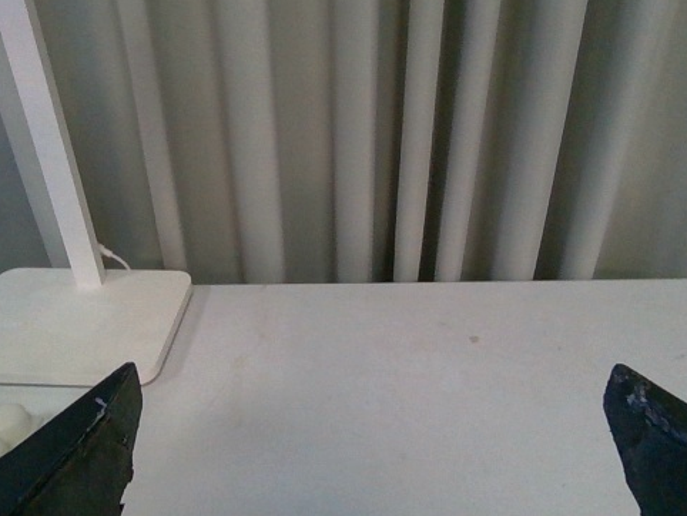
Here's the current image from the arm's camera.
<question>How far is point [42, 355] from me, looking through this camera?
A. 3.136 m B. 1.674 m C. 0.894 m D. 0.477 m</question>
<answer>D. 0.477 m</answer>
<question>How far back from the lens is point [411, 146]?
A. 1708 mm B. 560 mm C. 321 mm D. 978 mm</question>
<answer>B. 560 mm</answer>
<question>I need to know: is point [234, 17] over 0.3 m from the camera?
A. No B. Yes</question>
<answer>B. Yes</answer>
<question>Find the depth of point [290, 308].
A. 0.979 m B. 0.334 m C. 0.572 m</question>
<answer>C. 0.572 m</answer>
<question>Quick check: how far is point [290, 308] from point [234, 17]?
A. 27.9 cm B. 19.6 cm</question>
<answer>A. 27.9 cm</answer>
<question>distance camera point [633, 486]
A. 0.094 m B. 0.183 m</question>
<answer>A. 0.094 m</answer>
